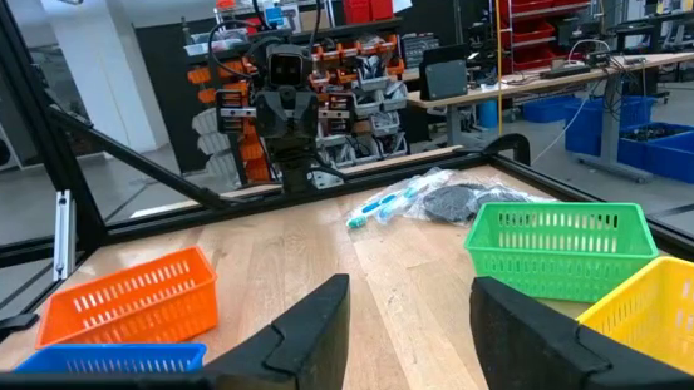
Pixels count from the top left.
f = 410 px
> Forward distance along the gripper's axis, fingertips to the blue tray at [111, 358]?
That'd be 0.163m.
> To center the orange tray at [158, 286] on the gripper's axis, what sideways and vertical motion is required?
It's 0.250m left and 0.178m down.
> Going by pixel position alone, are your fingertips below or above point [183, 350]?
In the picture, the fingertips are above point [183, 350].
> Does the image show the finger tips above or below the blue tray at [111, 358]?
In the image, the finger tips are above the blue tray at [111, 358].
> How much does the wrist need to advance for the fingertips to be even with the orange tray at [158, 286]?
Looks like 0.313m.
